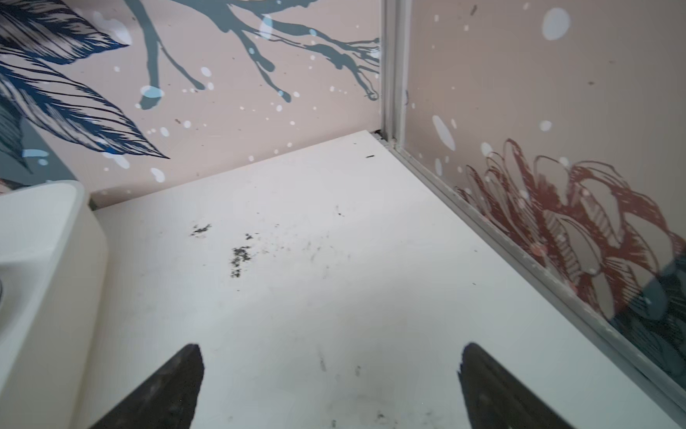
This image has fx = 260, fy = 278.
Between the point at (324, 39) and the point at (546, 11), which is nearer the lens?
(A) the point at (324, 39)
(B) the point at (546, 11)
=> B
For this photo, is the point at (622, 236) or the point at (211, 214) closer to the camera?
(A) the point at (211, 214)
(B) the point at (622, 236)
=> B
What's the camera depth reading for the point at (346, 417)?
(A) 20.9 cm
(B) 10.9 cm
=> A
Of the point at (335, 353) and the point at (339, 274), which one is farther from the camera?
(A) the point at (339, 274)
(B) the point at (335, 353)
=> A
